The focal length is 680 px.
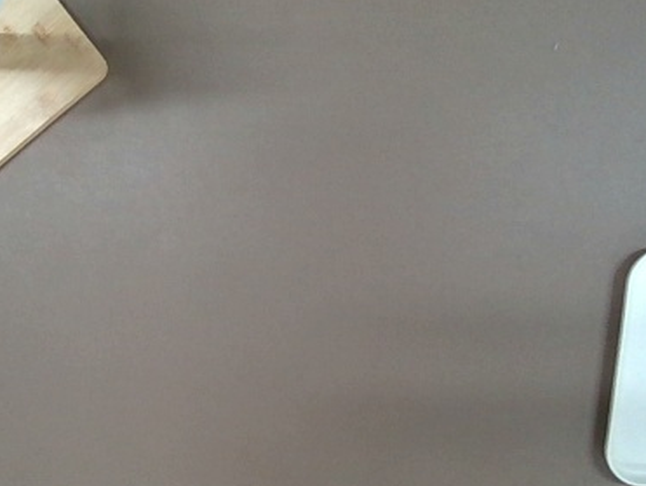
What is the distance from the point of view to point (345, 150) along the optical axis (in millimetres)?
616

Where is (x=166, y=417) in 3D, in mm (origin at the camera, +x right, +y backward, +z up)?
(-146, -608, -162)

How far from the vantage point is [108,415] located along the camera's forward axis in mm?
604

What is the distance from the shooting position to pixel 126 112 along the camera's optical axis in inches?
23.68

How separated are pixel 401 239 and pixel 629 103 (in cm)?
22.9

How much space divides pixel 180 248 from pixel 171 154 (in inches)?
3.32

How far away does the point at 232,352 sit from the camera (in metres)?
0.612

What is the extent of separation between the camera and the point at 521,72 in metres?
0.625

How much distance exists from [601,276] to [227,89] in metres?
0.375

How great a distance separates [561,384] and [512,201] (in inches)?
6.84

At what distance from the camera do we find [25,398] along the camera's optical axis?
23.57 inches

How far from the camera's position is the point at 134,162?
1.978 feet

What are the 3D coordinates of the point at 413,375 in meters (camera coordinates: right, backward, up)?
(0.082, -0.624, -0.122)

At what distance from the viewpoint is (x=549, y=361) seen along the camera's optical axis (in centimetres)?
63.2

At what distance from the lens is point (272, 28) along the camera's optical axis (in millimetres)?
610

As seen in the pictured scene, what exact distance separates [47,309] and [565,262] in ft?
1.551

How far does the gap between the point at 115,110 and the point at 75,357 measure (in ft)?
0.750

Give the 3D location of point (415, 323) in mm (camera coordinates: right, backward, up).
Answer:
(83, -623, -74)
